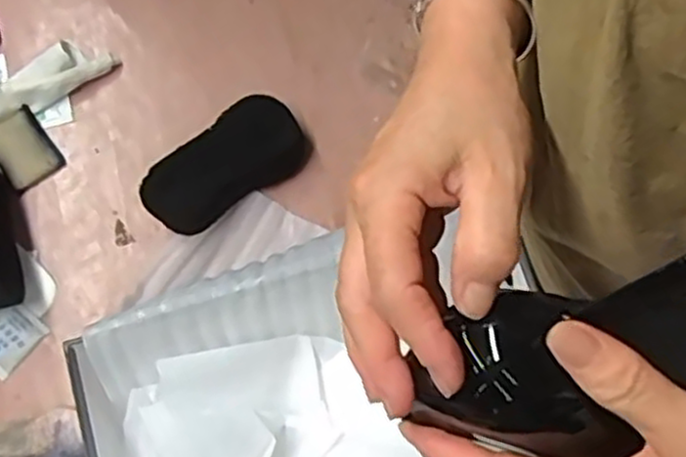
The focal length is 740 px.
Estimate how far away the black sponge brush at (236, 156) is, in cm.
57.7
